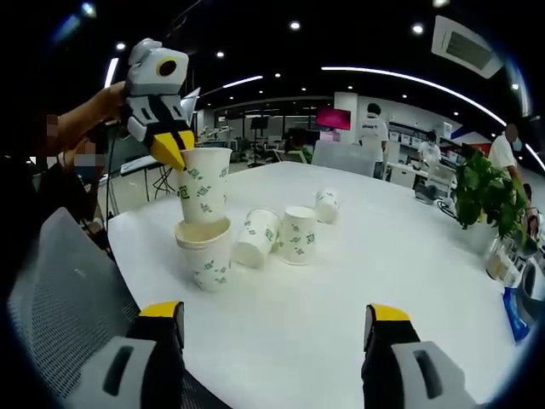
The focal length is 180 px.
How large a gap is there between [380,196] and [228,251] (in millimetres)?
696

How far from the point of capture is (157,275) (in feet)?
0.790

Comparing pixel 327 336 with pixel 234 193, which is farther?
pixel 234 193

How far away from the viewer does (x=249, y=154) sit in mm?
5094

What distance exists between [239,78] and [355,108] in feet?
10.832

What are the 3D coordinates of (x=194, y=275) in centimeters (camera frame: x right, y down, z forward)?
(-10.6, 7.8, 21.6)

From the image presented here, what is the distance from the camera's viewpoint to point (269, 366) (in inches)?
5.38

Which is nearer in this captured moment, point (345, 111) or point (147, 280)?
point (147, 280)

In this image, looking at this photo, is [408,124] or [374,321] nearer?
[374,321]

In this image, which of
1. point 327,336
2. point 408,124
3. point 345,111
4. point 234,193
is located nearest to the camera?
point 327,336

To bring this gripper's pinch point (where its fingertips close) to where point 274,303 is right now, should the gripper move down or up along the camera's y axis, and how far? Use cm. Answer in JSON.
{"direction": "down", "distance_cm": 5.8}

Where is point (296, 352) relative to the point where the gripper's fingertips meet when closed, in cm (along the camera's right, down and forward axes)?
(1.5, 9.1, 2.5)

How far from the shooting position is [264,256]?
26.5 cm

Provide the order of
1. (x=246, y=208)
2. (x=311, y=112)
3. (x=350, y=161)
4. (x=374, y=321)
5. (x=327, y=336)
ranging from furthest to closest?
(x=311, y=112), (x=350, y=161), (x=246, y=208), (x=327, y=336), (x=374, y=321)

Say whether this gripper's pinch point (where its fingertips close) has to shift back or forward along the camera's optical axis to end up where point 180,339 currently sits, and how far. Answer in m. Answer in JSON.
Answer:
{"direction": "back", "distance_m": 0.060}

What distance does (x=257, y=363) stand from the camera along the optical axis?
14.0 centimetres

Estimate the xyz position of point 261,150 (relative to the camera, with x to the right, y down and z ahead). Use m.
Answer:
(-0.350, -1.978, 4.981)

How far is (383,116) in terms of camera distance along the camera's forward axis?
367.7 centimetres

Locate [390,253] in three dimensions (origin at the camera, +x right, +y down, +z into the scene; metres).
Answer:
(0.248, 0.075, 0.314)

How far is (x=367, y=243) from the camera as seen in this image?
350 mm

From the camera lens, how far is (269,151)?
190.32 inches

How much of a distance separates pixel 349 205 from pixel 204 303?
1.640 feet

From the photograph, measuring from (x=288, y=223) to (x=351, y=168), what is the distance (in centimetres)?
100.7

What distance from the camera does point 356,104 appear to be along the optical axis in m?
3.909

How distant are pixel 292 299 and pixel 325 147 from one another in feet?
3.835

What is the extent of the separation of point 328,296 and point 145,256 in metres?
0.335

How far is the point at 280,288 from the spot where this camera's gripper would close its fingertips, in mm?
125
